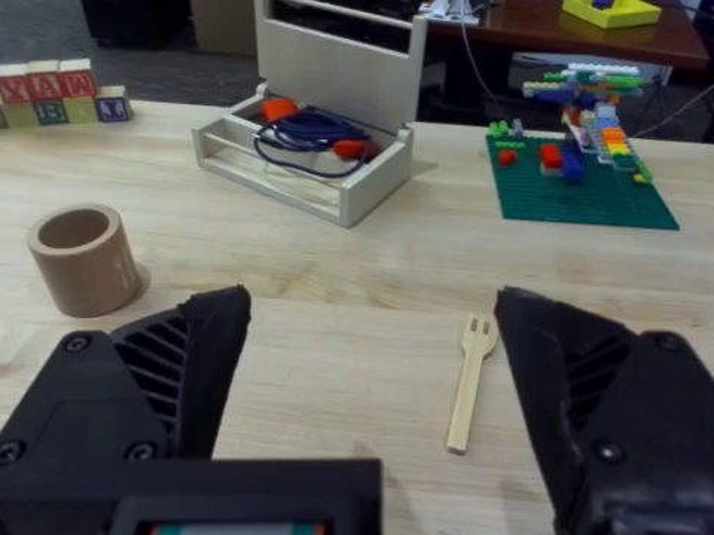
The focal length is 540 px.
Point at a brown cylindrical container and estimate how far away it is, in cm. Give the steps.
Position in the image: (84, 260)
Edge pixels: (64, 209), (111, 312)
Apparent span = √((111 − 64)² + (312 − 209)²) = 113 px
Physical span ≈ 8.0 cm
Depth = focal length × physical span / apparent span = 540 × 8.0 / 113 = 38.2 cm
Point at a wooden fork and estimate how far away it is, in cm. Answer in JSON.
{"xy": [467, 378], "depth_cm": 35.1}
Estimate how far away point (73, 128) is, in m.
0.596
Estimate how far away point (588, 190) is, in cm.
53.3
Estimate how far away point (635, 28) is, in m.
1.279
